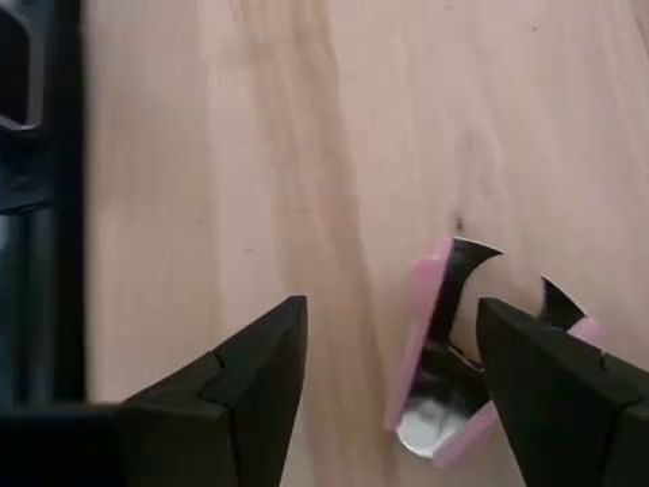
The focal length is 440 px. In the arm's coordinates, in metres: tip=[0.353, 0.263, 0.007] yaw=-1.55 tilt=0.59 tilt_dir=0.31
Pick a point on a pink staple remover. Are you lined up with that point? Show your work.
Pink staple remover: at (445, 352)
Where the gripper would land: (404, 319)
Offset right in the image ≈ 0.012 m
Offset up in the image ≈ -0.009 m
Image right, in the arm's axes = (cos(yaw), sin(yaw)) = (cos(-1.55), sin(-1.55)) = (0.021, -1.000)
Image up, in the arm's axes = (-sin(yaw), cos(yaw)) = (1.000, 0.021)
Move = offset right × image right + offset up × image up = 0.012 × (0.021, -1.000) + (-0.009) × (1.000, 0.021) = (-0.009, -0.012) m
Goal = tip + move = (0.353, 0.263) + (-0.009, -0.012) = (0.344, 0.251) m
Length of the move = √((-0.009)² + (-0.012)²) = 0.015 m
Lined up (within 0.02 m)? 0.015 < 0.02, so yes
